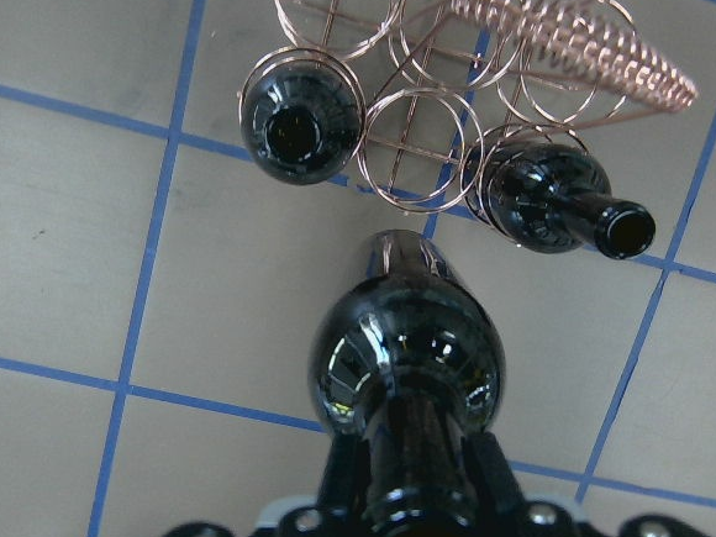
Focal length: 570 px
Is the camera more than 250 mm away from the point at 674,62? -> yes
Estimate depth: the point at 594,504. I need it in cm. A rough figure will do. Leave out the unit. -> 61
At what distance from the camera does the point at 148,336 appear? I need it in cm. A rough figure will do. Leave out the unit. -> 53
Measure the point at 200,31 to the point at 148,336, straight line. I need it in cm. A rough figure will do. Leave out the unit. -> 27
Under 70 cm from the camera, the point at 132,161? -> yes
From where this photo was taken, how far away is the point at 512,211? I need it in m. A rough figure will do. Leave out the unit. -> 0.36
